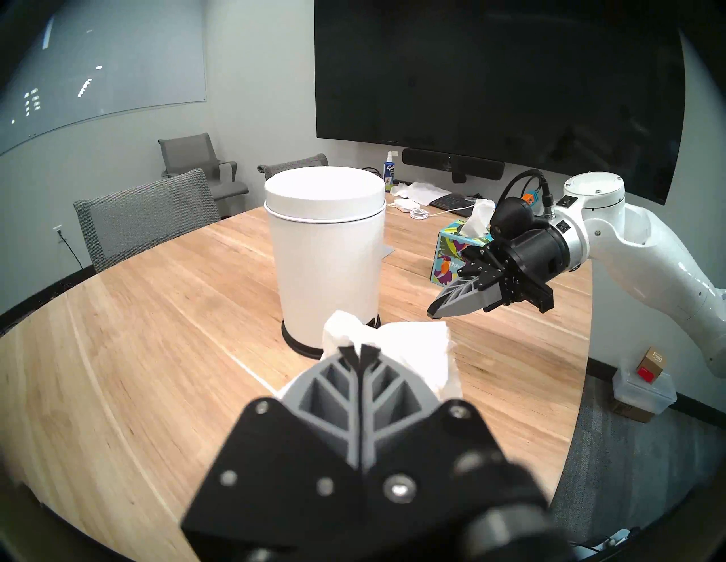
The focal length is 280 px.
What's the range from the camera to the colourful tissue box at x=452, y=255? In metres, please.
Answer: approx. 0.590 m
Which is further into the scene, the spot at x=505, y=433 or the spot at x=190, y=58?
Answer: the spot at x=190, y=58
Does the spot at x=171, y=33 lie farther from the camera than the spot at x=576, y=129? True or false?
Answer: true
Tell me the distance between the camera and the spot at x=410, y=198. In metres, please.
Answer: approx. 1.202 m
Which is closer to where the photo was taken from, the spot at x=240, y=150 or the spot at x=575, y=220?
Answer: the spot at x=575, y=220
